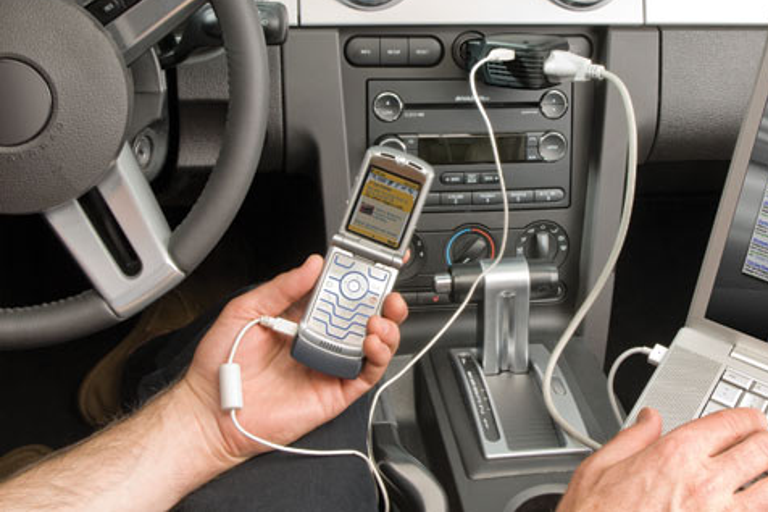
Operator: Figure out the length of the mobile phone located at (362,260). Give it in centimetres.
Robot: Around 18.7 centimetres.
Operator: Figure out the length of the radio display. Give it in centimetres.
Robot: Around 10.1 centimetres.
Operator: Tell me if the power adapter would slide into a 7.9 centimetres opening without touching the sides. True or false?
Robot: True.
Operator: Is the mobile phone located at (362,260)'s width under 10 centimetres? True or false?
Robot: True.
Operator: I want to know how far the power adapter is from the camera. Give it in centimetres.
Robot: Around 113.7 centimetres.
